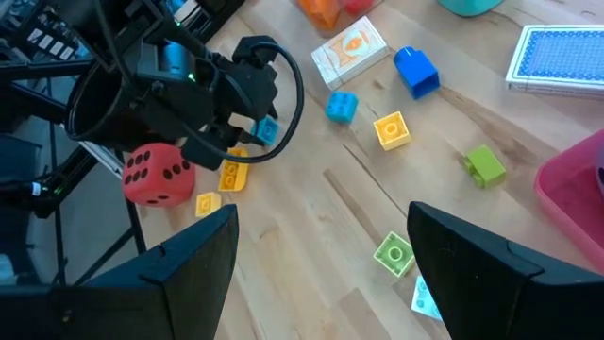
camera range to pixel (337, 292) (cm): 34.0
pixel (233, 123) depth (from camera) (cm): 51.1
pixel (15, 261) range from camera (cm): 243.8
